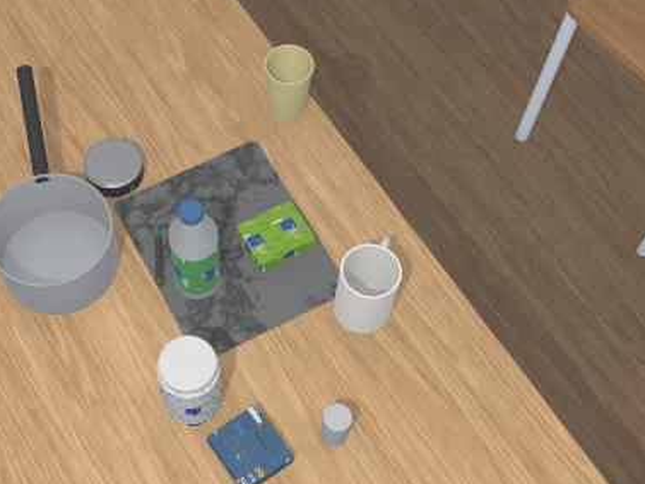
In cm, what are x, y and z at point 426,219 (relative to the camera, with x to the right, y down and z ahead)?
(23.3, -4.9, 233.3)

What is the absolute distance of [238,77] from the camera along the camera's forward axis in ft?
5.122

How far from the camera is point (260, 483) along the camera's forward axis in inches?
49.67

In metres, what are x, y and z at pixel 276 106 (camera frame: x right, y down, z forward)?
(-0.068, -0.197, 1.496)

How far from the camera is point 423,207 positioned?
92.41 inches

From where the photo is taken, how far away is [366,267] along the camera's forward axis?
4.470 feet

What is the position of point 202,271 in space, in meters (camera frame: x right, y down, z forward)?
(-0.154, 0.038, 1.310)

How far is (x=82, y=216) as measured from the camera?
56.18 inches

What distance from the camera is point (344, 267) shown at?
4.347 feet

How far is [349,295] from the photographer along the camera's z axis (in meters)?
1.288

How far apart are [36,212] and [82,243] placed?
0.268 feet

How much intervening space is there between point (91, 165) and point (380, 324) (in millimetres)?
465

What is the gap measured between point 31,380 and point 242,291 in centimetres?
30.7

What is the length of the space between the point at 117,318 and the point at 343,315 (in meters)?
0.305

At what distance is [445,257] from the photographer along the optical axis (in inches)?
90.19

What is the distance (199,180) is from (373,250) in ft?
0.995

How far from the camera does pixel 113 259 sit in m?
1.357
